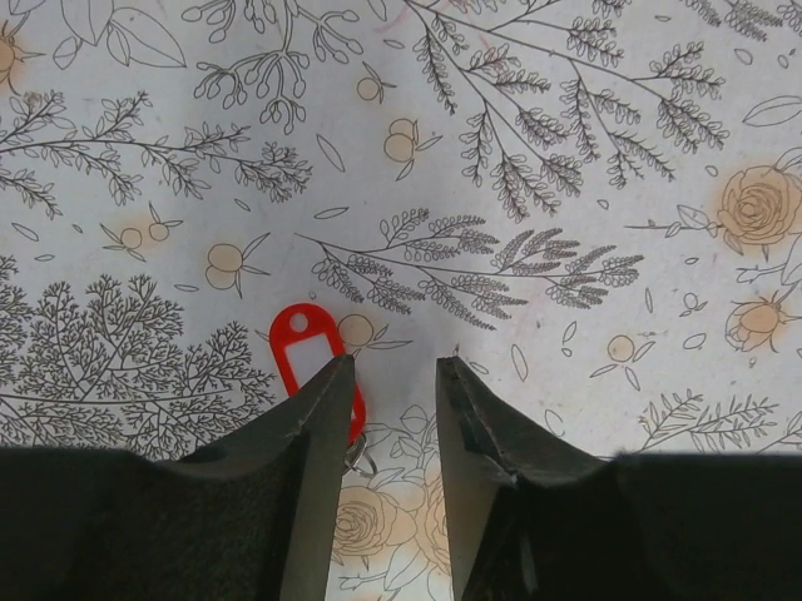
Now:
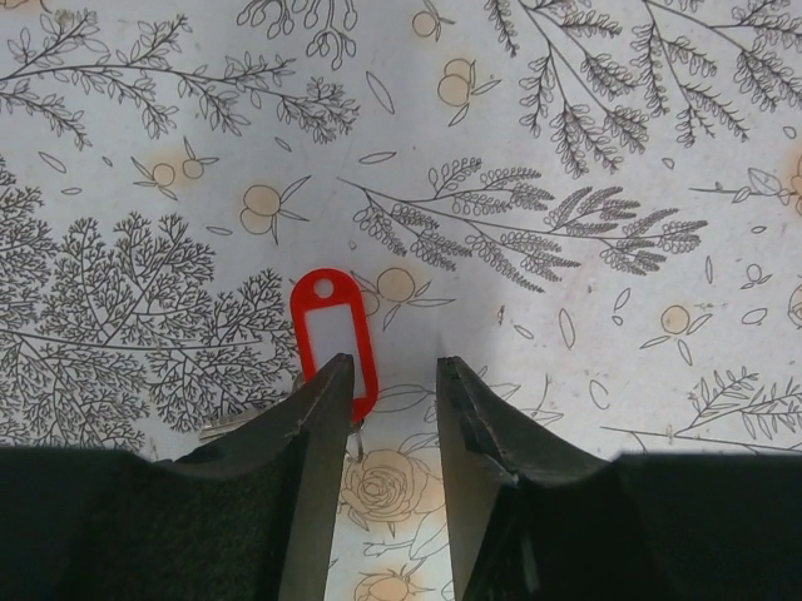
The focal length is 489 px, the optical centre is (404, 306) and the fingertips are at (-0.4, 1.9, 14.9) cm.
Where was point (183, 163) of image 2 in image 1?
[149, 227]
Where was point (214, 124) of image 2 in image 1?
[177, 189]
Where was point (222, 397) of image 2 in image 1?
[196, 444]
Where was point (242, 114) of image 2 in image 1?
[203, 179]
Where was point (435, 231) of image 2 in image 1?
[389, 278]
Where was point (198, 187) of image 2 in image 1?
[164, 248]
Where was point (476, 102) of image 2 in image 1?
[421, 157]
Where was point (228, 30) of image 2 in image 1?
[186, 103]
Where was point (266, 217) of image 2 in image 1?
[229, 273]
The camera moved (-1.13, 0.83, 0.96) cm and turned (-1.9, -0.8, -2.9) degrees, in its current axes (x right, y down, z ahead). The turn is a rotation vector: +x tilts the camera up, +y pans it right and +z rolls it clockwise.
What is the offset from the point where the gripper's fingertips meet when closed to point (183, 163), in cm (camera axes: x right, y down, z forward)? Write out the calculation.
In image 1: (149, 227)
Lens distortion: small
Without the rotation = (149, 227) rotated by (1.9, 0.8, 2.9) degrees = (161, 198)
Shift in y = 198 - 163 = 35 px
Pixels from centre = 198 - 306 = -108 px
Depth = (focal length × move down - pixels from centre × move ahead) / shift = (489 × 0.83 - (-108) × 0.96) / 35 = (405.87 - (-103.68)) / 35 = 509.55 / 35 = 14.6 cm
Right of the camera = (x - centre x) × depth / focal length = (183 - 404) × 14.6 / 489 = -6.6 cm
Down from the camera = (y - centre y) × depth / focal length = (163 - 306) × 14.6 / 489 = -4.3 cm
From the fingertips = (right, down, depth) - fingertips = (-6.6, -4.3, 14.6) - (-0.4, 1.9, 14.9) = (-6.2, -6.2, -0.3) cm
Between the fingers? no
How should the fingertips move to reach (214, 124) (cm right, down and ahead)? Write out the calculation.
In image 1: (177, 189)
Lens distortion: small
Without the rotation = (177, 189) rotated by (1.9, 0.8, 2.9) degrees = (190, 161)
Shift in y = 161 - 124 = 37 px
Pixels from centre = 161 - 306 = -145 px
Depth = (focal length × move down - pixels from centre × move ahead) / shift = (489 × 0.83 - (-145) × 0.96) / 37 = (405.87 - (-139.2)) / 37 = 545.07 / 37 = 14.7 cm
Right of the camera = (x - centre x) × depth / focal length = (214 - 404) × 14.7 / 489 = -5.7 cm
Down from the camera = (y - centre y) × depth / focal length = (124 - 306) × 14.7 / 489 = -5.5 cm
From the fingertips = (right, down, depth) - fingertips = (-5.7, -5.5, 14.7) - (-0.4, 1.9, 14.9) = (-5.3, -7.4, -0.2) cm
Between the fingers? no
